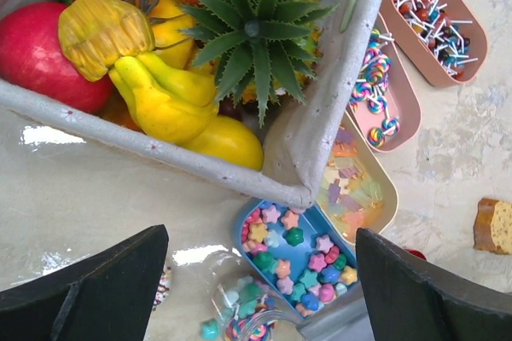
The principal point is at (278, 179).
(1) The pink star candy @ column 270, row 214's position minus the fingertip position, in camera axes x right, y down, z forward, units of centimeters: what is it?
Solution: (-0.2, 1.8, 24.9)
